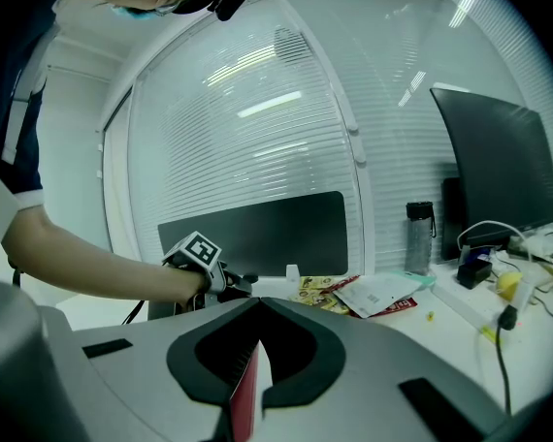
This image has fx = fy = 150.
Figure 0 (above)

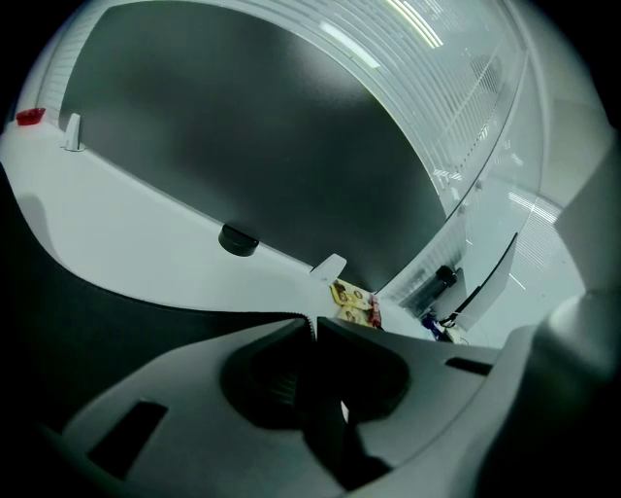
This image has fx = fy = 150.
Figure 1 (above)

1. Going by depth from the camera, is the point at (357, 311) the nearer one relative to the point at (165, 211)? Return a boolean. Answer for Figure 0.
True
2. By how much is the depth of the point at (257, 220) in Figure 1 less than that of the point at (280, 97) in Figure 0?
23.0 cm.
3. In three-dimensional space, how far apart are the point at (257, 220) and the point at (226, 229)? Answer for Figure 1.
4.4 cm.
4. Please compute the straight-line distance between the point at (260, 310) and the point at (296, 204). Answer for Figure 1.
13.1 cm.
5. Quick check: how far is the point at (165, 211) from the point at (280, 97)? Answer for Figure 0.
70.5 cm.
